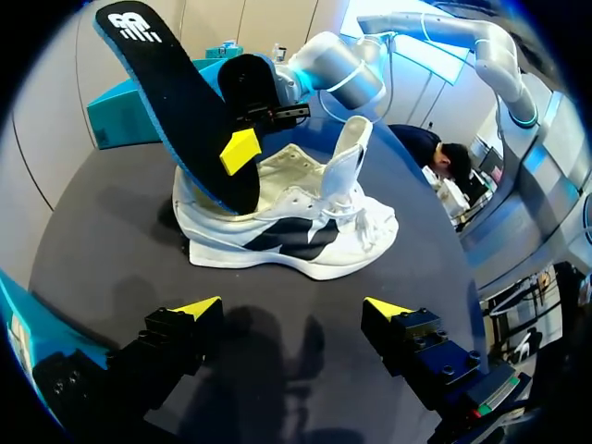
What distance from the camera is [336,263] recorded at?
22.2cm

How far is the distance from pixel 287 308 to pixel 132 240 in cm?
23.2

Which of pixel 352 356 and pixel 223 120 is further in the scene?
pixel 352 356

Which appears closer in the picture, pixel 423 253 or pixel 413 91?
pixel 423 253

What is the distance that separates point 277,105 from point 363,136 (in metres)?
0.123

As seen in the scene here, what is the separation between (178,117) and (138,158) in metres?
0.334

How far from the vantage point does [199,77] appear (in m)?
0.102

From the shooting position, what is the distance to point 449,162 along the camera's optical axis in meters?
0.735

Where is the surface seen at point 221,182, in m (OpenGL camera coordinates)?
(-0.057, 0.034, -0.143)

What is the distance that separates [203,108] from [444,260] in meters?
0.447

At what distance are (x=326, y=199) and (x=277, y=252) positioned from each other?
81 mm

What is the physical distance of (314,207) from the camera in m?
0.171

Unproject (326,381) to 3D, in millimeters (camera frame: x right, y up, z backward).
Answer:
(36, -173, -166)

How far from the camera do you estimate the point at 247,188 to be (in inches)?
7.20

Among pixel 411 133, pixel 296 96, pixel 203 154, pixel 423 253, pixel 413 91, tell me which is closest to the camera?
pixel 203 154

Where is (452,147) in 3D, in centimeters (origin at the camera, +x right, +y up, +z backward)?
(78.6, 39.3, -67.1)

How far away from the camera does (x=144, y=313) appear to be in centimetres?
16.3

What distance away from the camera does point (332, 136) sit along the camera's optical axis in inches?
18.42

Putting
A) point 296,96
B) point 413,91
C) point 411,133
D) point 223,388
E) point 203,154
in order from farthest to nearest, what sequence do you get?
point 413,91, point 411,133, point 296,96, point 223,388, point 203,154

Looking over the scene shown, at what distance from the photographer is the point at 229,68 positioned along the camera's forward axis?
0.158 m

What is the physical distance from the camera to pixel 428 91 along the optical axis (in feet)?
4.572

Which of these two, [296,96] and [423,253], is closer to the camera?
[296,96]

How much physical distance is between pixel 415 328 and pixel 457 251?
0.424 metres
